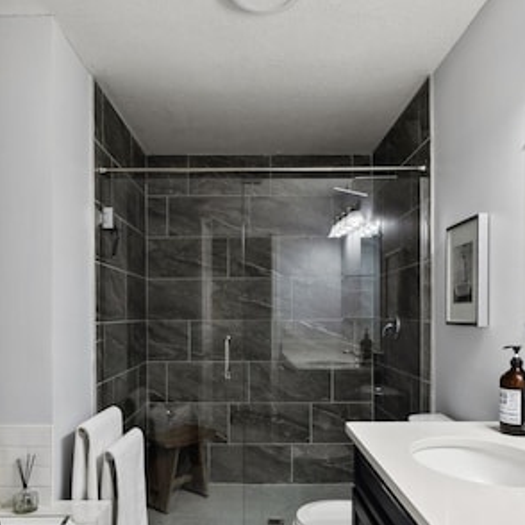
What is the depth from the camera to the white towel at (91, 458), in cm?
212.1
